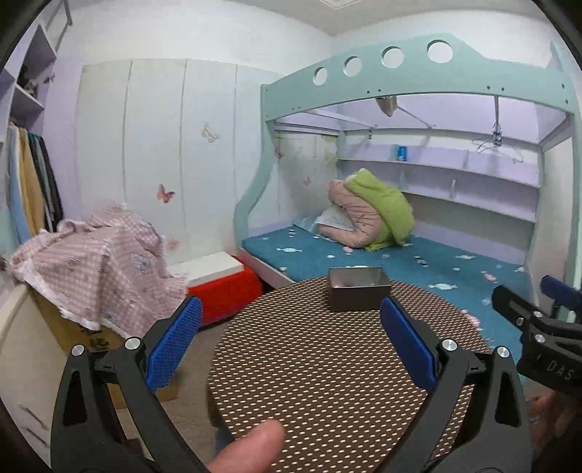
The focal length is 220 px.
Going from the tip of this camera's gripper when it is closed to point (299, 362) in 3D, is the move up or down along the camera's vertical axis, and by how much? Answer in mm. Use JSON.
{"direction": "down", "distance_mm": 193}

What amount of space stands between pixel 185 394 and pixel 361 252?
4.592 feet

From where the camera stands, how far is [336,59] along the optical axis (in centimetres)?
91.2

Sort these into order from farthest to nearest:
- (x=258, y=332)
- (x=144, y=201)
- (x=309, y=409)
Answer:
(x=144, y=201) → (x=258, y=332) → (x=309, y=409)

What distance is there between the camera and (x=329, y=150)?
2.079 metres

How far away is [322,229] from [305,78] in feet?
3.644

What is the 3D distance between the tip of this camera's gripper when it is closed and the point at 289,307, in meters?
0.406

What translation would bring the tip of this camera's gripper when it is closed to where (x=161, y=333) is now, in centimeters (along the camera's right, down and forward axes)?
(-5.4, 0.7, -5.5)

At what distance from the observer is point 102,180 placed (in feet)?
3.186

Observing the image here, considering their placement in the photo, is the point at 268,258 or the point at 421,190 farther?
the point at 421,190

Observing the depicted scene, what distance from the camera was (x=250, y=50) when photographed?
1320 mm

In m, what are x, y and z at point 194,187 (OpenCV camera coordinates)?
(-0.657, -0.320, 1.399)

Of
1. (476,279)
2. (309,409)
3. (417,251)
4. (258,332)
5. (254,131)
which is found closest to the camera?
(309,409)

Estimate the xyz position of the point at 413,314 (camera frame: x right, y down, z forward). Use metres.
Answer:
(0.287, 0.188, 0.445)

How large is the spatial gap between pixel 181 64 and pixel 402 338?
5.736ft

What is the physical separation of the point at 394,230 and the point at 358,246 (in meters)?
0.280

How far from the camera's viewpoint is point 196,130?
129.4cm

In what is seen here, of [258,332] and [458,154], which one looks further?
[458,154]

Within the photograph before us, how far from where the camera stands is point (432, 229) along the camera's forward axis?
1.589 meters

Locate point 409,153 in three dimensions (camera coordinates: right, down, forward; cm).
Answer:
(99.4, -67.7, 159.5)

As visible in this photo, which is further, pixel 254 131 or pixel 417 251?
pixel 254 131

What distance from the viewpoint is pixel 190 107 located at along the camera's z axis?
1216 mm

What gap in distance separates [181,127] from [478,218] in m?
2.219

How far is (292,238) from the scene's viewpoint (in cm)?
173.2

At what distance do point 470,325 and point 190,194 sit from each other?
1584 millimetres

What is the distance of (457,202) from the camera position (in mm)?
1289

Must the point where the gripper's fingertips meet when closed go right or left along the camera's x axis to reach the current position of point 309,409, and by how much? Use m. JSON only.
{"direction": "right", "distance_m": 0.027}
